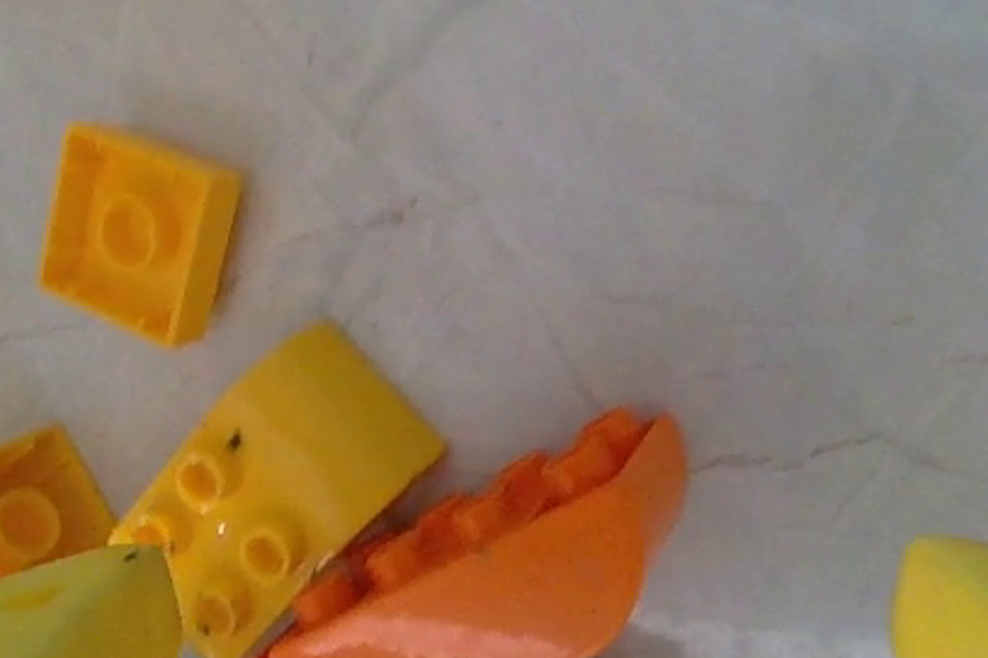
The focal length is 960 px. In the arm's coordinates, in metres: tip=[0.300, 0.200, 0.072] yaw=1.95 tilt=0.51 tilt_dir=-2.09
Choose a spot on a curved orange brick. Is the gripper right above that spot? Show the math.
Curved orange brick: pixel (479, 581)
Where the gripper would land: (606, 492)
Offset right in the image ≈ -0.018 m
Offset up in the image ≈ -0.015 m
Image right, in the arm's axes = (cos(yaw), sin(yaw)) = (cos(1.95), sin(1.95)) = (-0.370, 0.929)
Image up, in the arm's axes = (-sin(yaw), cos(yaw)) = (-0.929, -0.370)
Move = offset right × image right + offset up × image up = -0.018 × (-0.370, 0.929) + (-0.015) × (-0.929, -0.370) = (0.021, -0.011) m
Target = tip + move = (0.300, 0.200) + (0.021, -0.011) = (0.321, 0.189) m
Distance to move = √(0.021² + (-0.011)²) = 0.024 m
Lined up (within 0.02 m)? 0.024 ≥ 0.02, so no
